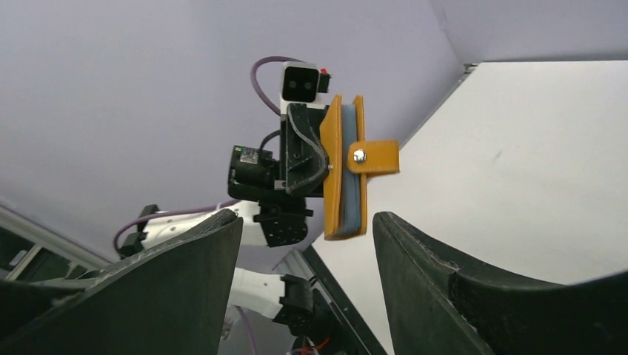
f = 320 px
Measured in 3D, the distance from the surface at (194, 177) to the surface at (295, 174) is 51cm.
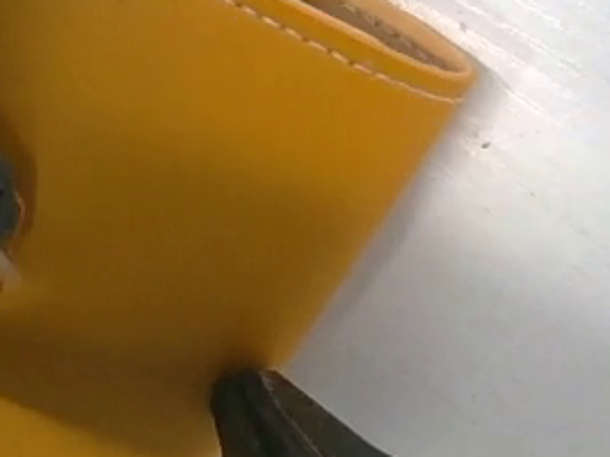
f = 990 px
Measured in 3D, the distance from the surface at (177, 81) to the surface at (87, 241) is 3cm.
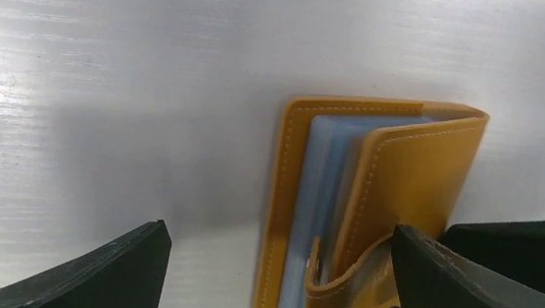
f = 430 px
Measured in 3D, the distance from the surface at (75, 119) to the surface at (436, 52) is 13cm.
